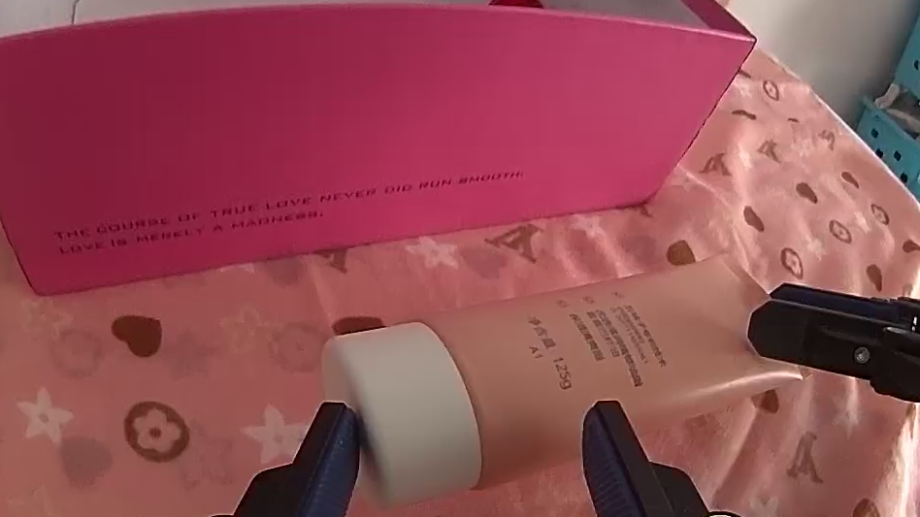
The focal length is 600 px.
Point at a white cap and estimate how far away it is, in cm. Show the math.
Position in the image: (398, 375)
Edges: (381, 328), (422, 499)
Apparent size = sqrt((422 - 381)**2 + (499 - 328)**2) = 176 px
Physical size ~ 3.9 cm
Distance from the camera = focal length * physical size / apparent size = 600 * 3.9 / 176 = 13.3 cm
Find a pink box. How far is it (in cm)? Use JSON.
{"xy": [219, 47], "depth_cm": 14.0}
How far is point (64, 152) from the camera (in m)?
0.141
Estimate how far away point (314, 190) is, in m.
0.199
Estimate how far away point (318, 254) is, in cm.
22.7
